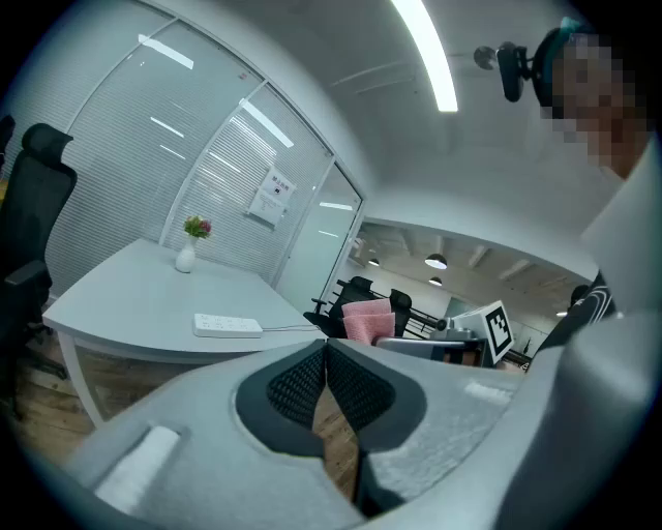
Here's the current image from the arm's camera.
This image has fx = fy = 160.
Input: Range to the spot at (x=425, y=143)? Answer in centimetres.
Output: About 214.9 centimetres.
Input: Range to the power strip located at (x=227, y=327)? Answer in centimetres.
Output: About 42.4 centimetres.
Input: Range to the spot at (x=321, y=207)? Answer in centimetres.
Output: About 204.3 centimetres.
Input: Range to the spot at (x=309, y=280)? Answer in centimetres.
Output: About 222.5 centimetres.
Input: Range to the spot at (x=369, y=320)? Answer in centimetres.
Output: About 16.6 centimetres.
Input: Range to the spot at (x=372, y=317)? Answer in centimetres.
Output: About 16.7 centimetres.
